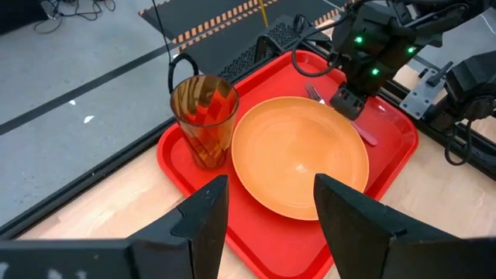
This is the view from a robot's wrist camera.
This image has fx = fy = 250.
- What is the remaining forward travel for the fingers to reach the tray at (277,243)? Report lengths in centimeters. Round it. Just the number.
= 22
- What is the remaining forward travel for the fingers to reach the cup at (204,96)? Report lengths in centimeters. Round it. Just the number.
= 27
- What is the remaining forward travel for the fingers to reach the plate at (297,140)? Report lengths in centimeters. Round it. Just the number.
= 37
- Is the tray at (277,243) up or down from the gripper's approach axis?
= down
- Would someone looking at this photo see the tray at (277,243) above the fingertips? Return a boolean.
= False
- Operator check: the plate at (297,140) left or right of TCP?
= right
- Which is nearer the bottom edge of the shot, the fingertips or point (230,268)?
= Point (230,268)
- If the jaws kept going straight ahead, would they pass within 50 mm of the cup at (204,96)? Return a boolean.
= False
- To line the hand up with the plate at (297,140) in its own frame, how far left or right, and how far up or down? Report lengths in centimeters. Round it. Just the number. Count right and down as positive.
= 8, 11
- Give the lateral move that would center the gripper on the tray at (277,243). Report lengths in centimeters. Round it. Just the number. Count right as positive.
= 3
